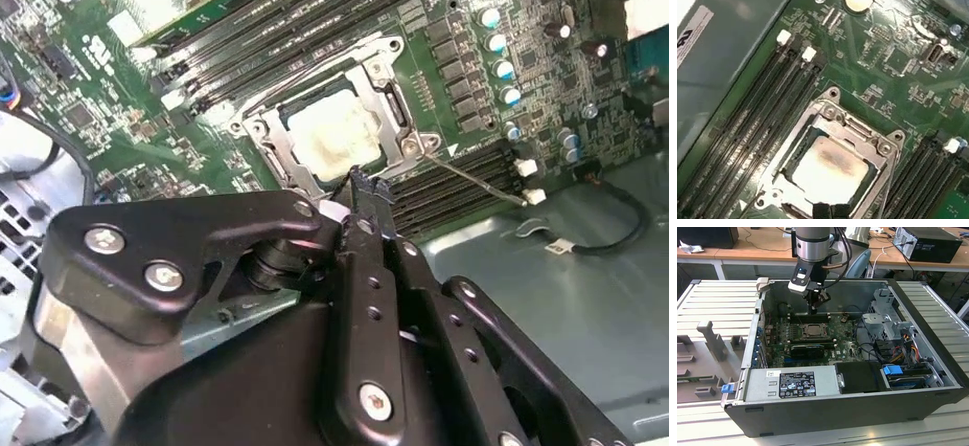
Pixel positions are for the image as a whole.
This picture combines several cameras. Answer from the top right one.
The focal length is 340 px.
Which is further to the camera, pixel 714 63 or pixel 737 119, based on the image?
pixel 737 119

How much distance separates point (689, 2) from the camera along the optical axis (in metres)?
0.093

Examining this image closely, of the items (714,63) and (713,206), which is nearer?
(714,63)

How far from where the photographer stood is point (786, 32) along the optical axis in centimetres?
22.3

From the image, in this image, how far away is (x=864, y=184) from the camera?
245 millimetres

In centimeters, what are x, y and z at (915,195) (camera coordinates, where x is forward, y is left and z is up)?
(24.7, -6.5, -6.1)

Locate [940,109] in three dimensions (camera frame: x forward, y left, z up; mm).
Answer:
(247, -84, 1)

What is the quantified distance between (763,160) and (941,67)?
14.4cm

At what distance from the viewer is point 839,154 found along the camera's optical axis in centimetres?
23.7

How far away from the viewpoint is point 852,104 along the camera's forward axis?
245mm

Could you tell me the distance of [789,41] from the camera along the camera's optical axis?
22.7cm

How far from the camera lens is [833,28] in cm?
24.2

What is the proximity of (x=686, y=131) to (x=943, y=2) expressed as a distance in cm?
20.9

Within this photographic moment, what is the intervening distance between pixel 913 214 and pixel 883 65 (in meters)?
0.107

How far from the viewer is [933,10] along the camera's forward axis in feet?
0.795

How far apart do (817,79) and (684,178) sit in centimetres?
11.9
